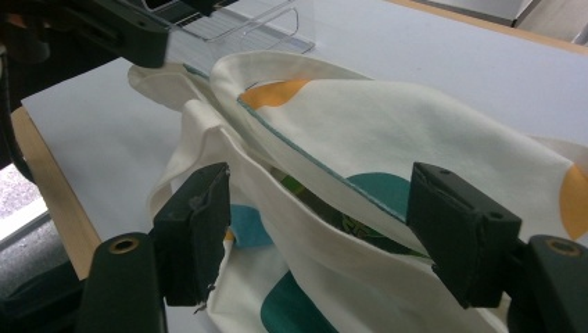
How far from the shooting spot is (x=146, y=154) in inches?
12.55

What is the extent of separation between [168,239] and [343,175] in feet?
0.57

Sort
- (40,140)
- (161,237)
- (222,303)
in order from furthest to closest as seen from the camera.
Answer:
(40,140)
(222,303)
(161,237)

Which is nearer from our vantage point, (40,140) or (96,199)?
(96,199)

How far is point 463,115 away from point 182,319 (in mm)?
245

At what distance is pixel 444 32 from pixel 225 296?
42.0 cm

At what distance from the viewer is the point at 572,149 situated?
184mm

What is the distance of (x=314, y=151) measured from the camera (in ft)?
0.79

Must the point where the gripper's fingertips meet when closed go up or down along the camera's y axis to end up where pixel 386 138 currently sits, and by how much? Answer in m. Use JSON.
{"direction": "up", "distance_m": 0.028}

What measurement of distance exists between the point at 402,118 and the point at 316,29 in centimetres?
27.9

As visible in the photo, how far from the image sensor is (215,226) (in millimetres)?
83

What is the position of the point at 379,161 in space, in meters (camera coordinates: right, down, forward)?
(0.066, -0.003, 0.233)

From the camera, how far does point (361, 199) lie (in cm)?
13.0

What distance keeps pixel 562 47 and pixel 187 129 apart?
463mm

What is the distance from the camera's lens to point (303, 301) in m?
0.20

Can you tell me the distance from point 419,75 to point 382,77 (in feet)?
0.14

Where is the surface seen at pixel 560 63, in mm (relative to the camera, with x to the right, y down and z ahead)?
(305, -117, 342)

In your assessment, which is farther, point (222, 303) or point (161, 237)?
point (222, 303)

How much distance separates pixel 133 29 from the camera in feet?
0.46

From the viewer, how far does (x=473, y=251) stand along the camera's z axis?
0.228 ft

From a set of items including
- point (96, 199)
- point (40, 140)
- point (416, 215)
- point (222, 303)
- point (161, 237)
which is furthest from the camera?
point (40, 140)

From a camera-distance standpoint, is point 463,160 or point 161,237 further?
point 463,160

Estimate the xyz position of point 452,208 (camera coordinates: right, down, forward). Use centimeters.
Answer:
(4.1, 1.1, 7.7)

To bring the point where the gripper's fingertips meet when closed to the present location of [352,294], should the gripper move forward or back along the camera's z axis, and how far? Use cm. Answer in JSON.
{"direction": "forward", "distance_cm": 5.9}

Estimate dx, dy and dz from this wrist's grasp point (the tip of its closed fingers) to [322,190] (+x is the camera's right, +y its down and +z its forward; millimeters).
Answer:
(6, 6, 39)

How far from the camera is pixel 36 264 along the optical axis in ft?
2.99

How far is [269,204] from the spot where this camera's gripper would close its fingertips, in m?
0.05
